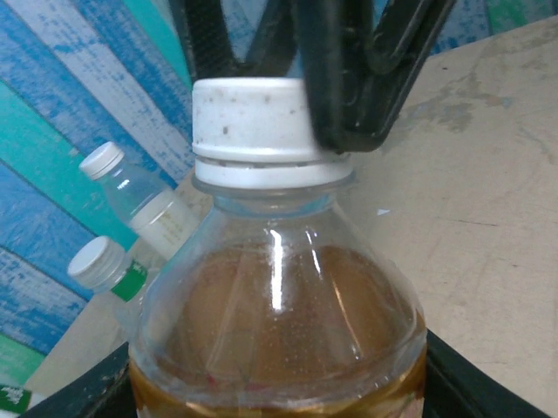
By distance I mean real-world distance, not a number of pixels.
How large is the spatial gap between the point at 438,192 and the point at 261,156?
0.321 meters

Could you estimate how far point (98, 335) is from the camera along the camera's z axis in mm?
478

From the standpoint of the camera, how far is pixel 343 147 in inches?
2.84

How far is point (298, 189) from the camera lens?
0.240 feet

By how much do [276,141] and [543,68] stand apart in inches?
18.55

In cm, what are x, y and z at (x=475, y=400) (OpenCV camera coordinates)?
(3.5, 3.4, 6.0)

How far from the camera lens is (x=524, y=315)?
0.752 ft

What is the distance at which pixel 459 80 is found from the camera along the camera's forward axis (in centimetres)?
46.4

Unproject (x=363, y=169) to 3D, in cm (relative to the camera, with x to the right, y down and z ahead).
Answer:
(10.5, -5.1, 43.4)

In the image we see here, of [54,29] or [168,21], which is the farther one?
[168,21]

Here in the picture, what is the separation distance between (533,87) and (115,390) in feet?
1.567

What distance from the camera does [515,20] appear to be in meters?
0.527

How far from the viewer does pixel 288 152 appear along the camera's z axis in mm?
70

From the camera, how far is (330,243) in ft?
0.254

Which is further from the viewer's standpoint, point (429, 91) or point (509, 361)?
point (429, 91)

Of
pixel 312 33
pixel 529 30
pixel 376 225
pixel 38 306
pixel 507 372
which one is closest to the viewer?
pixel 312 33

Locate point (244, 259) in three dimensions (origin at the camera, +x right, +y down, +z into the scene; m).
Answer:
(-0.008, 0.011, 0.074)

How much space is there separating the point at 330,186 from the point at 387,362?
38mm

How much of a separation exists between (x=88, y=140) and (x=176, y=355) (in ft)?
2.112

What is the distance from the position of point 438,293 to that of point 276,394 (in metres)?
0.246

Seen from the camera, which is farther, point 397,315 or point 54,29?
point 54,29

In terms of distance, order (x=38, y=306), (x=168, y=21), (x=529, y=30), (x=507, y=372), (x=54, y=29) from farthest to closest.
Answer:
1. (x=168, y=21)
2. (x=54, y=29)
3. (x=38, y=306)
4. (x=529, y=30)
5. (x=507, y=372)

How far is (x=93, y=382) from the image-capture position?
0.217 feet
